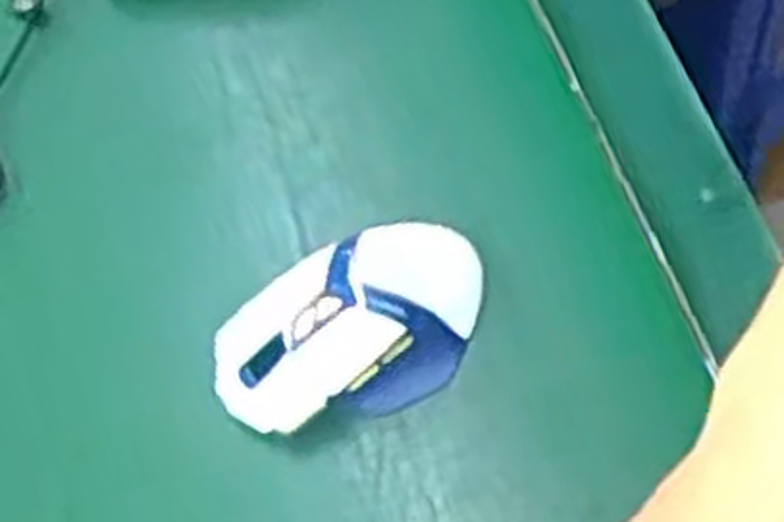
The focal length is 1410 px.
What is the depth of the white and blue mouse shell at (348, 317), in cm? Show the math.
Edge pixels: (214, 390), (484, 278)
True size ≈ 12.6 cm
Size in the image = sqrt((484 - 214)^2 + (390 - 278)^2) = 292 px
Depth = focal length * true size / size in the image = 1410 * 12.6 / 292 = 60.8 cm
